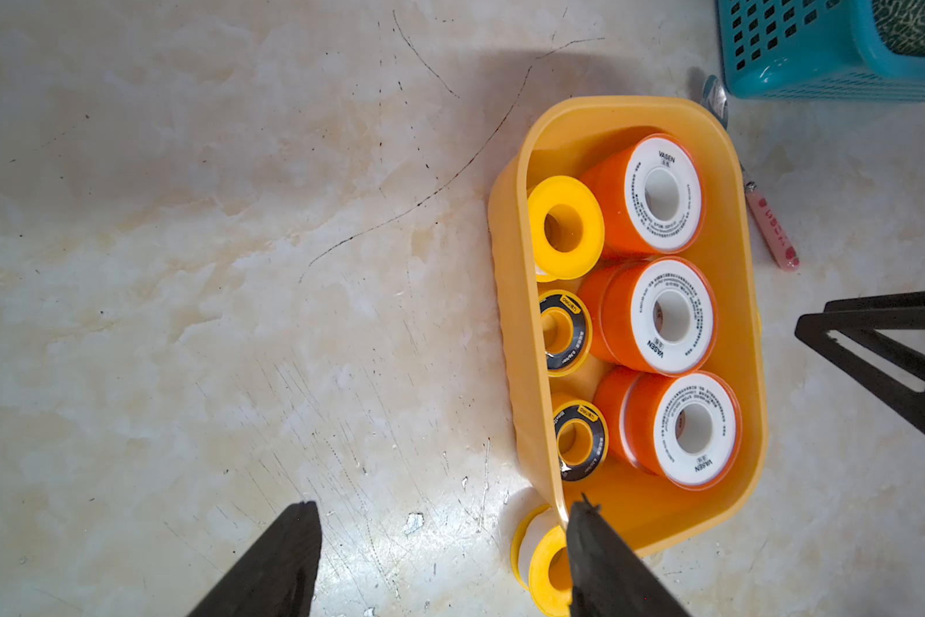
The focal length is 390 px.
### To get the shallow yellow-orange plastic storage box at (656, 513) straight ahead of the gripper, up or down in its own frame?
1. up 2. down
2

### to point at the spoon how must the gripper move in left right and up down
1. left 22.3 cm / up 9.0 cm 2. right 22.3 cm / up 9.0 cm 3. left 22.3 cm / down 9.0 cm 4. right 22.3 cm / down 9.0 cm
2

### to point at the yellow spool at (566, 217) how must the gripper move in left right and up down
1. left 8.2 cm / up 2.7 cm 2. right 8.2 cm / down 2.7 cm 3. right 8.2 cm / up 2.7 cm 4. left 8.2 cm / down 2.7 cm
3

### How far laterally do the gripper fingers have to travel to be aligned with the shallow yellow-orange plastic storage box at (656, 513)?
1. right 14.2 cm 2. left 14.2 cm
1

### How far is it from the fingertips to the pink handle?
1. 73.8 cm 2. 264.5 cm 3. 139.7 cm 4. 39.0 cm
4

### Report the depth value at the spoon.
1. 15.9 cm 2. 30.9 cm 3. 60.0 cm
2

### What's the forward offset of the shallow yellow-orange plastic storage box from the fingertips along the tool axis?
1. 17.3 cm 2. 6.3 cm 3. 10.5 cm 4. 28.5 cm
3

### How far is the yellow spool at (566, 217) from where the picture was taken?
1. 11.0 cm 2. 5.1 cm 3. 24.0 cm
3

